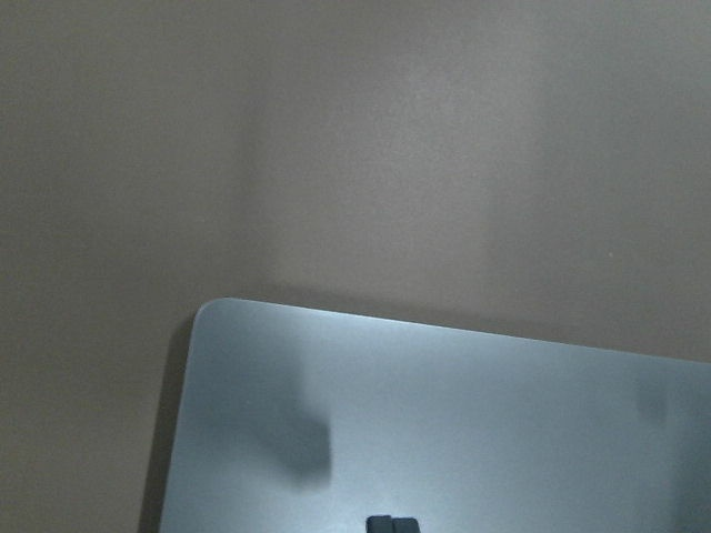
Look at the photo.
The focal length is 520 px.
distance between the point at (598, 17) and the point at (41, 49) (millimeters): 253
sensor-to-lid at pixel (444, 422) distance (millimeters): 205
measured distance the lid at pixel (444, 422) to the point at (342, 339) (millimeters): 54
distance the point at (241, 291) to the point at (361, 199) (millimeters): 61
range to the point at (361, 199) (millimeters): 212
